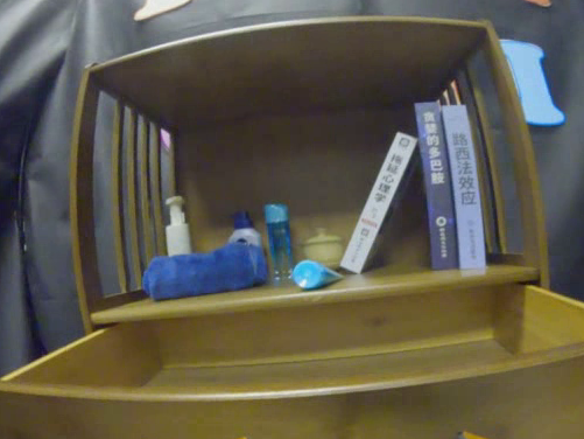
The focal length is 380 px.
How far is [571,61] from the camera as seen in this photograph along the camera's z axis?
78.5 cm

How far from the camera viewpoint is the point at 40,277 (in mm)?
726

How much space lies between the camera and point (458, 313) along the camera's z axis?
454 millimetres

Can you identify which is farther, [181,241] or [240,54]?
[181,241]

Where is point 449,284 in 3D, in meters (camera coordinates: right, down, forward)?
(0.164, 0.074, 0.371)

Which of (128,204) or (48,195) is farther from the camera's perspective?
(48,195)

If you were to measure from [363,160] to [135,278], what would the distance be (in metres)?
0.481

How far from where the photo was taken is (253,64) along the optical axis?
1.781 feet

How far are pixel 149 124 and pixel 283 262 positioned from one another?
38.9cm

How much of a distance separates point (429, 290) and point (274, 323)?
0.697 ft

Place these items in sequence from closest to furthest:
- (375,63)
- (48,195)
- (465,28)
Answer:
(465,28) < (375,63) < (48,195)

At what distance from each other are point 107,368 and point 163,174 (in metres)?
0.469

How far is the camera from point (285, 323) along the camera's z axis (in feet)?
1.572

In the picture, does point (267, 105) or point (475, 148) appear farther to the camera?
point (267, 105)

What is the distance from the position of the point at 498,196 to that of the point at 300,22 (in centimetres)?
37.8

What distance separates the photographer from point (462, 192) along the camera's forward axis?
1.490 ft

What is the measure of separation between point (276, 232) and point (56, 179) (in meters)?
0.550

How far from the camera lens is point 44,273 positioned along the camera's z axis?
0.731m

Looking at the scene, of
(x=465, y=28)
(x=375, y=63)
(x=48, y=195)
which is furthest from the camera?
(x=48, y=195)

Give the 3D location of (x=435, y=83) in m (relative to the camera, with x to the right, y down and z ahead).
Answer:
(0.241, -0.296, 0.624)

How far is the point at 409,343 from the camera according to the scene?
45.9 cm

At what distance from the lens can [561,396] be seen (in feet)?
0.412

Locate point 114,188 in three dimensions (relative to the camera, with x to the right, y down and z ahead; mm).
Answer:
(-263, -64, 528)
